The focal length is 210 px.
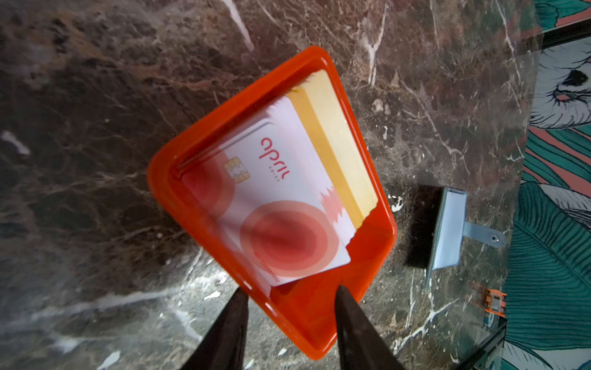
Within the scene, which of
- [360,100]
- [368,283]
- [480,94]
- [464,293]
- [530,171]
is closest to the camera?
[368,283]

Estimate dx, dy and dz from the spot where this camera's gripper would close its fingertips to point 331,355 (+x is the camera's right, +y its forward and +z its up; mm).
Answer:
(38, 90, -96)

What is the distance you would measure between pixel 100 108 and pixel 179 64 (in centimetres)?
3.9

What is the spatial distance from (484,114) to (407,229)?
0.268m

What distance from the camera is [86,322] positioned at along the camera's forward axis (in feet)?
0.302

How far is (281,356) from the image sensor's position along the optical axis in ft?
0.503

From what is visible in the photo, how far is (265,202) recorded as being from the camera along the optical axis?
0.332 ft

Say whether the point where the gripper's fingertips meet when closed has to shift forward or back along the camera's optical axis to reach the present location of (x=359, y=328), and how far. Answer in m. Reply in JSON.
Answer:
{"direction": "back", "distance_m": 0.026}

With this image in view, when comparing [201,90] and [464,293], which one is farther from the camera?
[464,293]

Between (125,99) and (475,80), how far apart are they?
431 mm

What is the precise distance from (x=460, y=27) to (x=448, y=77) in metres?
0.068

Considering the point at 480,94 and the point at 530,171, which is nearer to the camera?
the point at 480,94

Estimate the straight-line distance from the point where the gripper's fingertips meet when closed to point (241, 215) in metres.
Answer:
0.042

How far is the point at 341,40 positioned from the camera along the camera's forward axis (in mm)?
160

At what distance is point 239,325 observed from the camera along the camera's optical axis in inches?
3.09

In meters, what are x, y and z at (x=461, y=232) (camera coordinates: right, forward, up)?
(0.256, 0.306, -0.074)

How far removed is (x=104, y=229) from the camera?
0.093 metres

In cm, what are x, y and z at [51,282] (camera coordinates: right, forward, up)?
(-9.8, 8.5, -4.0)

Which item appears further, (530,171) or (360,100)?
(530,171)

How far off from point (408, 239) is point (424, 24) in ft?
0.727

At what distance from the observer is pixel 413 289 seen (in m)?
0.260

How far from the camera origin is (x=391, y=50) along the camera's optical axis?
0.638 feet

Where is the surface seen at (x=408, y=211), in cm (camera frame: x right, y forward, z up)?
(13.5, 23.5, -3.5)

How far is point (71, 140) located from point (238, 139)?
67 millimetres

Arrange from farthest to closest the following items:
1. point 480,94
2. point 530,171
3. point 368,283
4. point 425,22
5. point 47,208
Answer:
1. point 530,171
2. point 480,94
3. point 425,22
4. point 368,283
5. point 47,208

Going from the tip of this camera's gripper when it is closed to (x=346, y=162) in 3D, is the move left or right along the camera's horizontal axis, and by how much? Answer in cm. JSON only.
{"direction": "right", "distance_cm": 3.3}

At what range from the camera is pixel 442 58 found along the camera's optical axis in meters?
0.250
